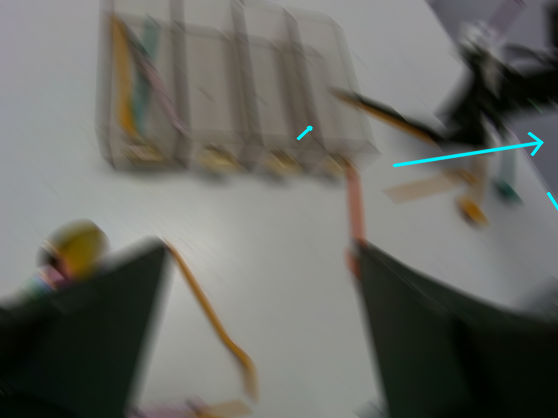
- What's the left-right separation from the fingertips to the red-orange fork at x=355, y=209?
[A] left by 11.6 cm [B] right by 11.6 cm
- [B]
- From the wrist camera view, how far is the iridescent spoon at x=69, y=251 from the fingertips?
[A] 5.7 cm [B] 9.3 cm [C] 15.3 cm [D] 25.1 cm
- [D]
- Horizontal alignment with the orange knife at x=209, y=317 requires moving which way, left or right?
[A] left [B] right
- [A]
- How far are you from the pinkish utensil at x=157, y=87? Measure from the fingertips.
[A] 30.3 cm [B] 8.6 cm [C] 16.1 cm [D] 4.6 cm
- [A]
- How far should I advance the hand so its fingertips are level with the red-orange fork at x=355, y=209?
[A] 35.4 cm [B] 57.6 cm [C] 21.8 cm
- [C]
